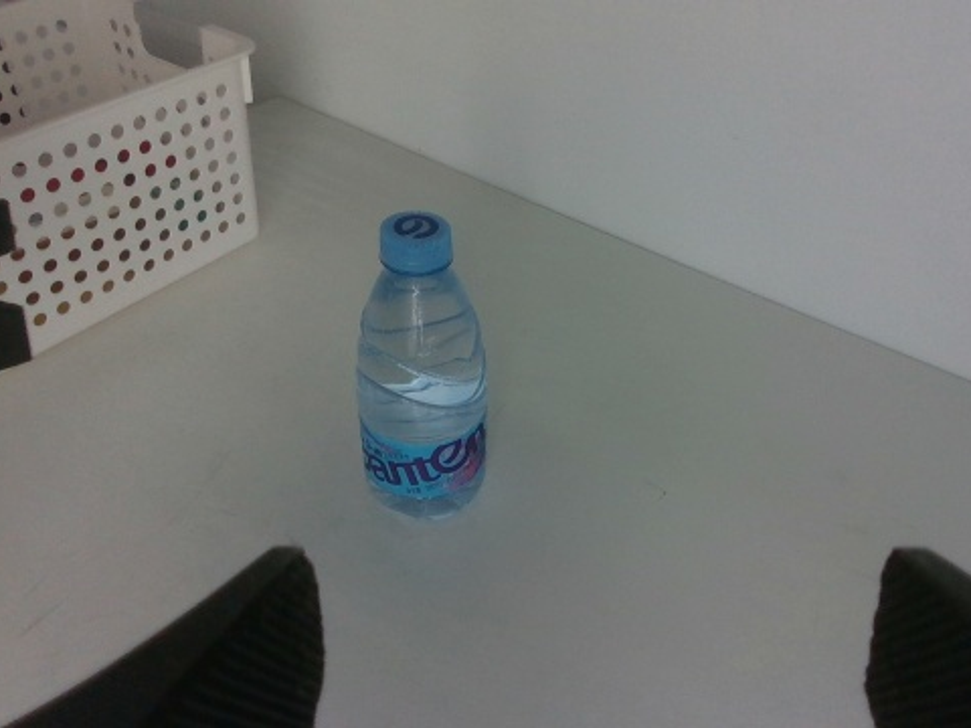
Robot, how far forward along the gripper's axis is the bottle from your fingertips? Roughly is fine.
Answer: 283 millimeters
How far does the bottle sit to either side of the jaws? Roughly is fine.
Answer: 67 millimeters left
